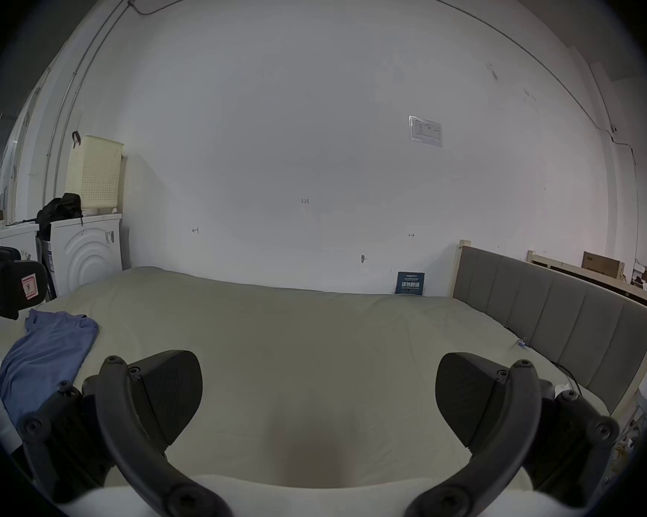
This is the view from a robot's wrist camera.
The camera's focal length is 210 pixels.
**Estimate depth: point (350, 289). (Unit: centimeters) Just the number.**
116.7

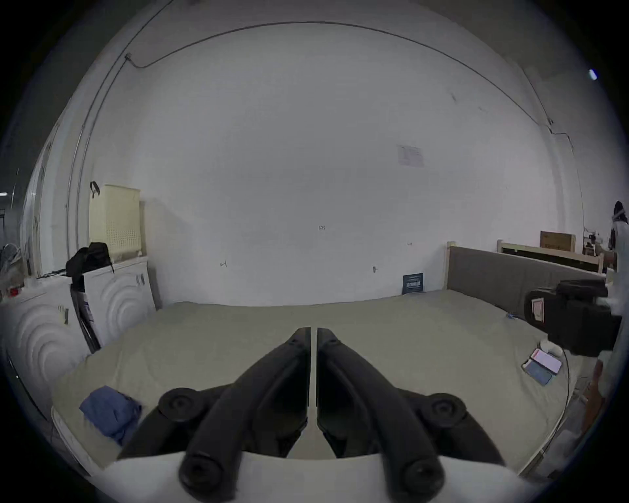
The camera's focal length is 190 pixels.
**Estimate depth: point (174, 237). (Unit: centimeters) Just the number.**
105.0

